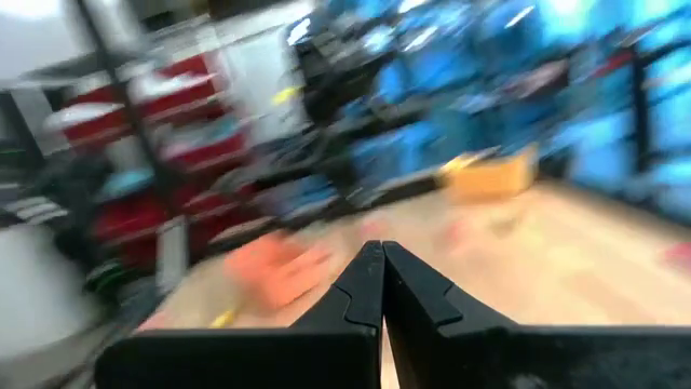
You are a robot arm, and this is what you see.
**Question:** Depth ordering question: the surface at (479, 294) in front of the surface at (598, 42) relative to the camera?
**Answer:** Yes.

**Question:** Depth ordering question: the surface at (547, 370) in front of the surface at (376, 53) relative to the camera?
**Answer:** Yes.

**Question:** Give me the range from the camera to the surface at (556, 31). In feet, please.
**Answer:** Around 7.8 ft.

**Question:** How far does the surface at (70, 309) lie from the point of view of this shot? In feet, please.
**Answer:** Around 7.5 ft.

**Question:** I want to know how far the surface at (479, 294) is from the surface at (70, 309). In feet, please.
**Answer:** Around 9.3 ft.

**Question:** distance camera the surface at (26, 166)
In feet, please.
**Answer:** Around 7.3 ft.

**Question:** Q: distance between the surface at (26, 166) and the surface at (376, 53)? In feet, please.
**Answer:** Around 8.9 ft.

